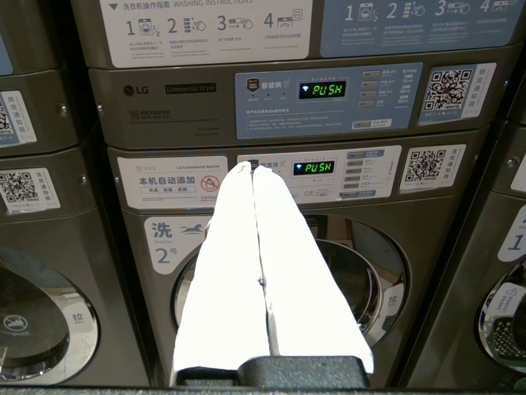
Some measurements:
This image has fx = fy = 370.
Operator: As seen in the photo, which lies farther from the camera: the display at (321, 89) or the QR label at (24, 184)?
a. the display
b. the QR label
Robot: b
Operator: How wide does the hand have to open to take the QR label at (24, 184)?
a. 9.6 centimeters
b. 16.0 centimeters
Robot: a
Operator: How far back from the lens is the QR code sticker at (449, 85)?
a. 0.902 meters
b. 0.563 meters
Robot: b
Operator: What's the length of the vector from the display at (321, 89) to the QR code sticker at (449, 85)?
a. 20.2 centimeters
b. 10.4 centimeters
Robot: a
